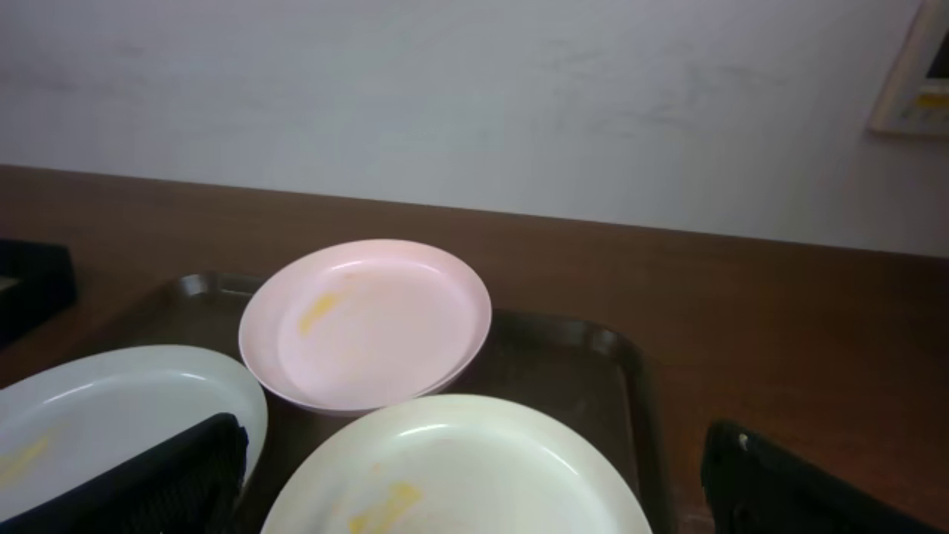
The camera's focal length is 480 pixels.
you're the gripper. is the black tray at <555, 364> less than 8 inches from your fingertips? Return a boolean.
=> false
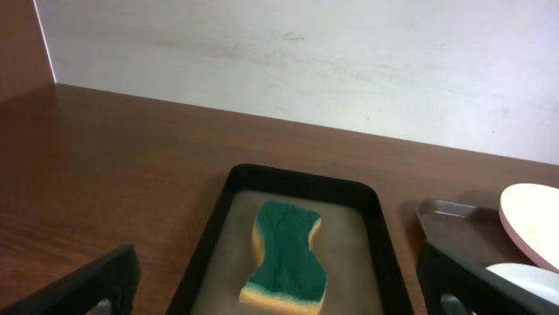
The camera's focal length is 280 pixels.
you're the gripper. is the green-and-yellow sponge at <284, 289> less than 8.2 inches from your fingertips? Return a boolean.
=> true
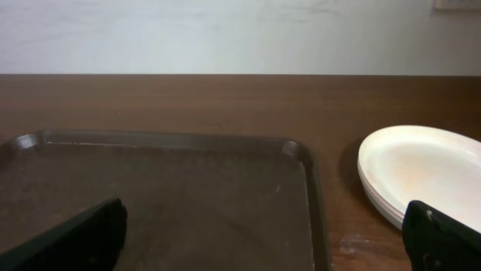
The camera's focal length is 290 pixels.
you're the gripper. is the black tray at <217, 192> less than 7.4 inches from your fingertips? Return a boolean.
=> false
